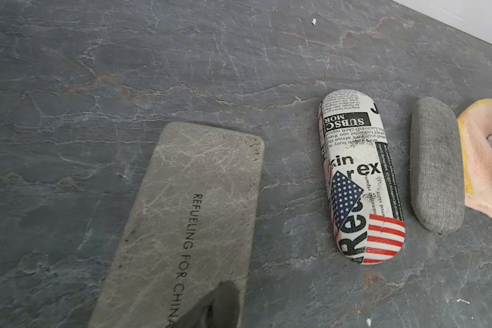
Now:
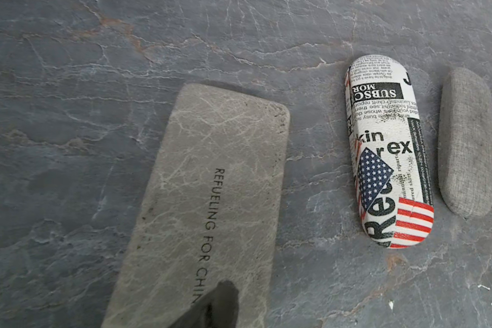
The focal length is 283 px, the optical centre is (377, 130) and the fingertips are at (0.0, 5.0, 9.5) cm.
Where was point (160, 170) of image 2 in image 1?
[143, 197]
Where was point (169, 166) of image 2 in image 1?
[151, 193]
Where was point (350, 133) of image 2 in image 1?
[324, 160]
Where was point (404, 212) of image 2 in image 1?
[374, 227]
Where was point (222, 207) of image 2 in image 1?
[200, 228]
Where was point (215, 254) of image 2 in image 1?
[192, 270]
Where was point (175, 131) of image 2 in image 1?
[157, 163]
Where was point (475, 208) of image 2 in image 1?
[447, 222]
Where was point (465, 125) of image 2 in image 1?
[432, 146]
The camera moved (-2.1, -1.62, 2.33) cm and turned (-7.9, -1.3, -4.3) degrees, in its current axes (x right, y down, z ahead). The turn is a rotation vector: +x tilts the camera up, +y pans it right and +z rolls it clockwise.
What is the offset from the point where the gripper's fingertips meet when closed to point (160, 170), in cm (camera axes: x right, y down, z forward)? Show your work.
In image 1: (143, 197)
Lens distortion: small
Without the rotation = (143, 197) rotated by (7.9, 1.3, 4.3) degrees = (155, 139)
Shift in y = 139 - 170 = -31 px
Pixels from centre = 139 - 130 = 9 px
Depth = (focal length * move down - pixels from centre * move ahead) / shift = (283 * (-1.62) - 9 * 2.33) / (-31) = (-458.46 - 20.97) / (-31) = -479.43 / (-31) = 15.5 cm
Right of the camera ~ -11.9 cm
Down from the camera ~ 2.0 cm
Offset = (right, down, depth) - fingertips = (-11.9, 2.0, 15.5) - (0.0, 5.0, 9.5) = (-11.9, -3.0, 6.0) cm
Would closing now pinch that exact spot? no
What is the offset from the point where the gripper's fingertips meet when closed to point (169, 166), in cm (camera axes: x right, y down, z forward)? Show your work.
In image 1: (151, 193)
Lens distortion: small, but non-square pixels can throw off triangulation
Estimated depth ~ 15.1 cm
Right of the camera = (x - centre x) * depth / focal length = (169 - 377) * 15.1 / 283 = -11.1 cm
Down from the camera = (y - centre y) * depth / focal length = (166 - 130) * 15.1 / 283 = 1.9 cm
Offset = (right, down, depth) - fingertips = (-11.1, 1.9, 15.1) - (0.0, 5.0, 9.5) = (-11.1, -3.1, 5.6) cm
Would closing now pinch that exact spot? no
